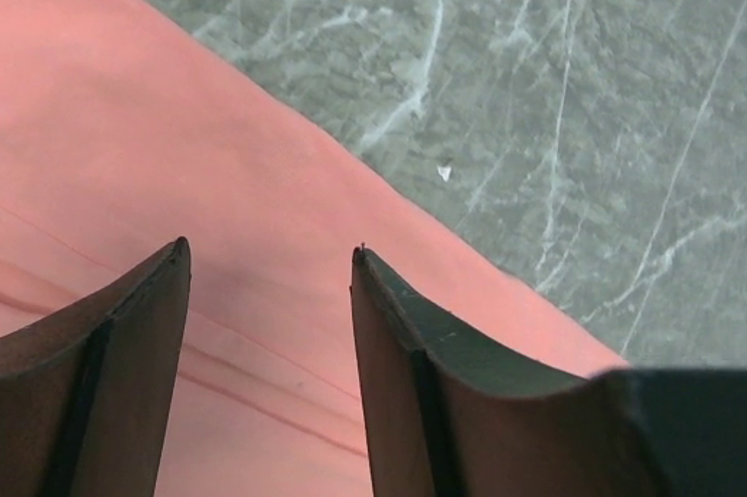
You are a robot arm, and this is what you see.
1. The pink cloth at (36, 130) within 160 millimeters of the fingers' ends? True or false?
True.
